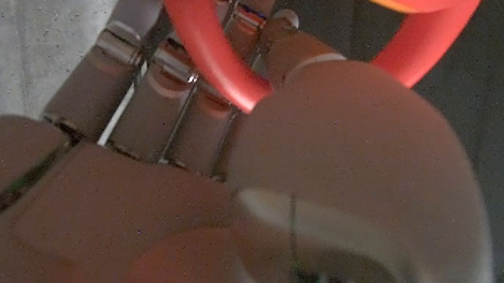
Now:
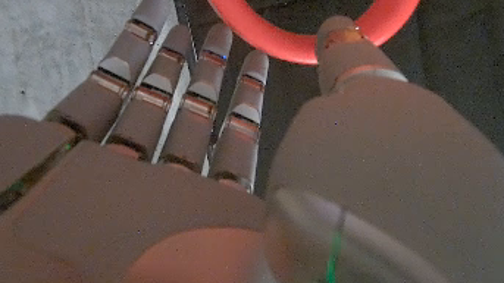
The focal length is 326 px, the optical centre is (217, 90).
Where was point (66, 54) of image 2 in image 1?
out of view
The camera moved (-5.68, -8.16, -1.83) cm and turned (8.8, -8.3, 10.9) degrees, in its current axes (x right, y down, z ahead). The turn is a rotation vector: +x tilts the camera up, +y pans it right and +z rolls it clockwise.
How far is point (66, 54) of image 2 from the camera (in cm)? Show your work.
Same point in image 1: out of view, so can't triangulate
Depth ~ 41.5 cm
